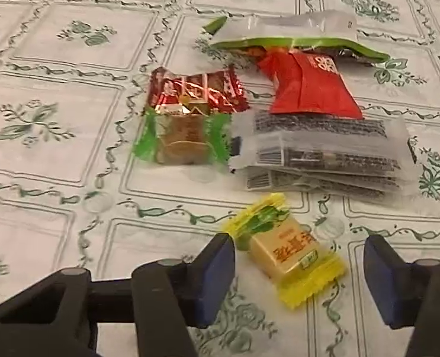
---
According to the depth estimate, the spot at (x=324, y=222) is 19 cm from the camera.
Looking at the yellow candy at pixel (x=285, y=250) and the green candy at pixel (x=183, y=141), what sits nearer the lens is the yellow candy.
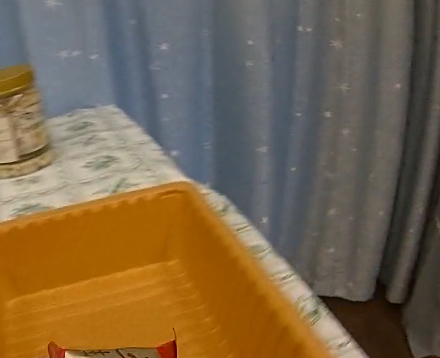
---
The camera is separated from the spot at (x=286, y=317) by 27 cm.
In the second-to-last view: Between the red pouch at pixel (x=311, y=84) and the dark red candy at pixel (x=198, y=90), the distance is 6 cm.
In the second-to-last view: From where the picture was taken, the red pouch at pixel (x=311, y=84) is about 22 cm away.
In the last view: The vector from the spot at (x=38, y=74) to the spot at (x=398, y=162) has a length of 97 cm.
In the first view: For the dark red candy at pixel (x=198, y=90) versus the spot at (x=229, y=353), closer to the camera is the spot at (x=229, y=353).
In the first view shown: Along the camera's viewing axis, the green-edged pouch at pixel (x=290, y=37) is 25 cm out.
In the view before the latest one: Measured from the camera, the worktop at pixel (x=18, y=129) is 22 cm away.
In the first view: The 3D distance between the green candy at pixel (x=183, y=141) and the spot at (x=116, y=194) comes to 4 cm.
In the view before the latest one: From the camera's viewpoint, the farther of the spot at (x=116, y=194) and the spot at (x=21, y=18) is the spot at (x=21, y=18).
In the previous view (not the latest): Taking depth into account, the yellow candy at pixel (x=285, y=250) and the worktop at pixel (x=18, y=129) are 15 cm apart.
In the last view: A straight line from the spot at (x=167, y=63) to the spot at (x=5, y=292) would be 71 cm long.
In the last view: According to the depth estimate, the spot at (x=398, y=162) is 128 cm from the camera.
